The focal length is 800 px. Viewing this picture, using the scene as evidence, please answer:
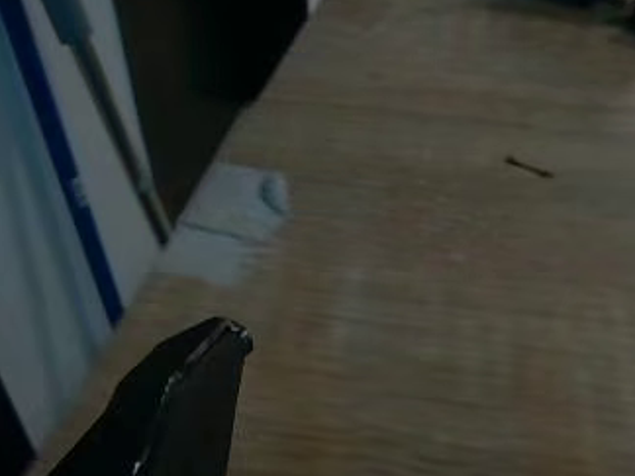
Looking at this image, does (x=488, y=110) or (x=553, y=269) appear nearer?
(x=553, y=269)

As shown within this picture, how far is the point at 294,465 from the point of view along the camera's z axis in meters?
0.179

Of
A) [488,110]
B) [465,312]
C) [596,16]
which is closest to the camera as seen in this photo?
[465,312]

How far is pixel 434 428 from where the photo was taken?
0.183m

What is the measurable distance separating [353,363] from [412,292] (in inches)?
1.20

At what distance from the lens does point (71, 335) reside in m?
0.857

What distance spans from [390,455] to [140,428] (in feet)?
0.354

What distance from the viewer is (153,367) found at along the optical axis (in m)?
0.092

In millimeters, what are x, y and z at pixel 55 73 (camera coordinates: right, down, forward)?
(-239, -153, 788)

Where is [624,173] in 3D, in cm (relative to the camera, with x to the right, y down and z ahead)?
(10.5, -2.2, 26.6)

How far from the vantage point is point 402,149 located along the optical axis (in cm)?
28.2

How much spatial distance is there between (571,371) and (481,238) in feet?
0.187

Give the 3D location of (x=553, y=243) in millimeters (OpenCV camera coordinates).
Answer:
(71, 2, 235)

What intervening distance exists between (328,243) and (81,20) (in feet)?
1.833

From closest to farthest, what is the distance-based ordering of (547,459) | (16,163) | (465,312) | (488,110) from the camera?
1. (547,459)
2. (465,312)
3. (488,110)
4. (16,163)

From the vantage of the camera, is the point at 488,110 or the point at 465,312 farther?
the point at 488,110

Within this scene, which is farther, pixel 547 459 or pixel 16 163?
pixel 16 163

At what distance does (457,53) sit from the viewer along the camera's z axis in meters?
0.347

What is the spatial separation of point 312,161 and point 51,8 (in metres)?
0.511

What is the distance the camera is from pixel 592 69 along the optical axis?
0.334m

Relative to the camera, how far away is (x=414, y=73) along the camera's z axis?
0.333 m

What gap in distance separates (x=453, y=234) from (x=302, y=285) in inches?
1.93

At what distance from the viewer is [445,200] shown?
0.256 meters
